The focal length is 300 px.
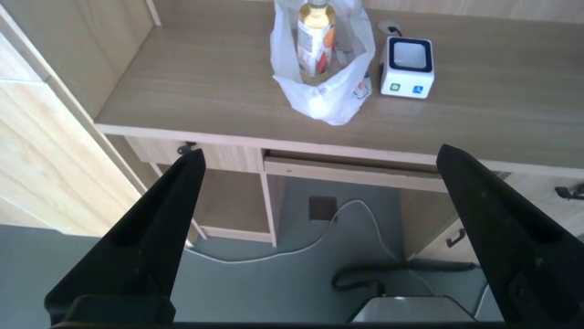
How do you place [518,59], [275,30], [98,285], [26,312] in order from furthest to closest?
1. [26,312]
2. [518,59]
3. [275,30]
4. [98,285]

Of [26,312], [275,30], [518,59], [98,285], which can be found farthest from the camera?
[26,312]

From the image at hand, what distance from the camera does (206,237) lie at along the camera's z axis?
1.132 meters

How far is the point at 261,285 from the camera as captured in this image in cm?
105.0

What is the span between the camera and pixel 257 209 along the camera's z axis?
42.68 inches

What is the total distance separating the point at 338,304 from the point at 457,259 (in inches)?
16.25

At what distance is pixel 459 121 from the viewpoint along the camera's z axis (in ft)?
1.833

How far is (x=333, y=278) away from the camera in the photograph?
1.057 m

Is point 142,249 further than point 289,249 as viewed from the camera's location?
No

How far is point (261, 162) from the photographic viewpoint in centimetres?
62.1

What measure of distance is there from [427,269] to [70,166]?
1.109 m

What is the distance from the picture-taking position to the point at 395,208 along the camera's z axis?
3.917 ft

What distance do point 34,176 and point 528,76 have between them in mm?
1139

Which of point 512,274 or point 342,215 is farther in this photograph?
point 342,215

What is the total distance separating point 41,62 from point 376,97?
0.554 metres

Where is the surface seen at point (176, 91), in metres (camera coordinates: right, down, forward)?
(-0.219, -0.154, 0.600)

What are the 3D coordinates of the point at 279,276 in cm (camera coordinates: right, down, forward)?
(-2.8, 37.2, 106.6)

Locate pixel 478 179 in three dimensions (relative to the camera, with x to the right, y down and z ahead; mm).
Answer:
(65, 3, 102)

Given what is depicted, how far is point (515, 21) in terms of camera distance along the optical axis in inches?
29.30

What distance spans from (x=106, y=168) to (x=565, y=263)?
74.6cm

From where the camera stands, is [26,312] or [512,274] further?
[26,312]

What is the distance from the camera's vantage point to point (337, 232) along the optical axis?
3.762ft

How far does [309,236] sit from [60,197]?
30.80 inches
